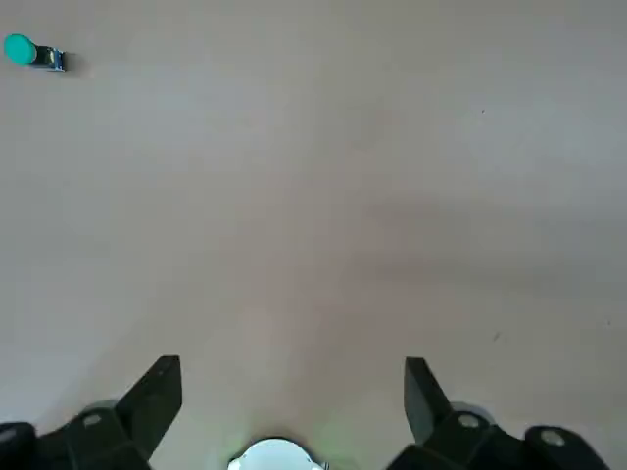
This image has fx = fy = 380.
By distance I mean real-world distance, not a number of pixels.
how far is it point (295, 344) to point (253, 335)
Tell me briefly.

Point (295, 344) and point (253, 335) sit about 7.8 centimetres from each other.

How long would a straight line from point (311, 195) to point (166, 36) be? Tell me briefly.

The straight-line distance between point (311, 195) and point (166, 36) is 33.2 centimetres.

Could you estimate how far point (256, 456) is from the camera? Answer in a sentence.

The estimated depth of point (256, 456) from the camera is 71.3 centimetres.

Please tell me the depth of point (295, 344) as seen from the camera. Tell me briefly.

Point (295, 344) has a depth from the camera of 69.2 centimetres.

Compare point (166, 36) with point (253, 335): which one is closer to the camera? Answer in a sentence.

Between point (166, 36) and point (253, 335), the lens is nearest to point (166, 36).

